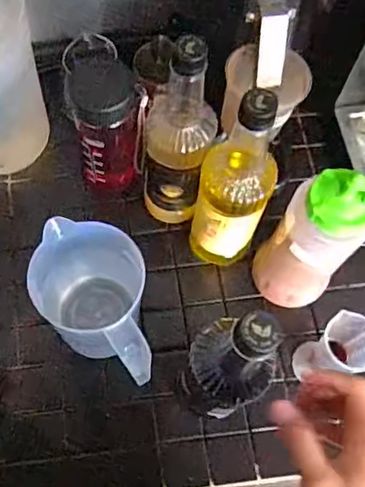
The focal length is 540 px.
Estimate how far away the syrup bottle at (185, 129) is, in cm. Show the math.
Edge pixels: (204, 42), (153, 217)
Actual size ≈ 19.9 cm
Apparent size = √((204 - 153)² + (217 - 42)²) = 182 px
Depth = focal length · actual size / apparent size = 540 · 19.9 / 182 = 59.0 cm
